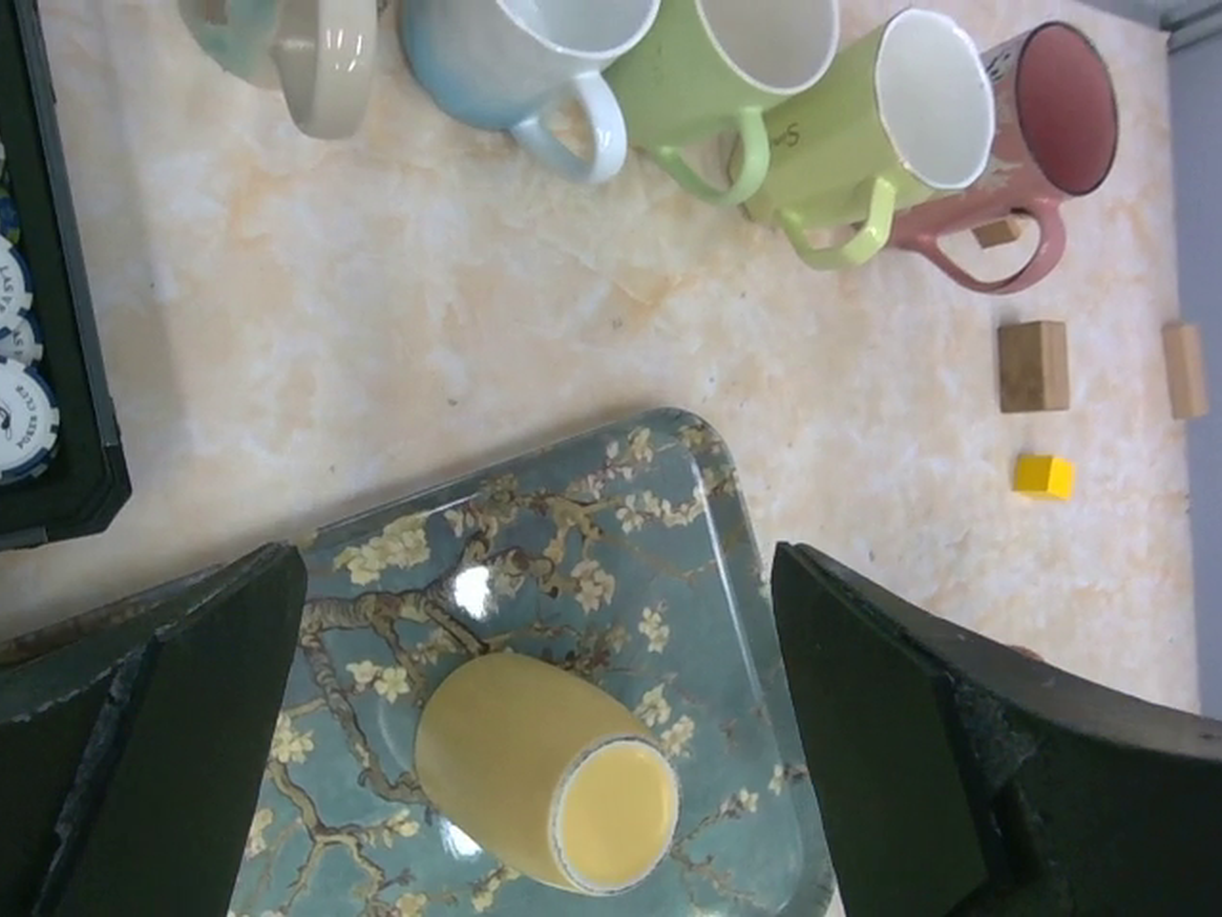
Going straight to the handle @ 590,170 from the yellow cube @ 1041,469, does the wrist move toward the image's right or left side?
left
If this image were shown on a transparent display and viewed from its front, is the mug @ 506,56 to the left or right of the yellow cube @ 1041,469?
left
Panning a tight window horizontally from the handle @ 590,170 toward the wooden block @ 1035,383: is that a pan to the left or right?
right
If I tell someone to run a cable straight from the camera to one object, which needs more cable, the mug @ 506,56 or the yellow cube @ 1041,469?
the yellow cube
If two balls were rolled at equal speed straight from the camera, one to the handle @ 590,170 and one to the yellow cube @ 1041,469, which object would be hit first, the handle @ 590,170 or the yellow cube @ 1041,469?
the handle
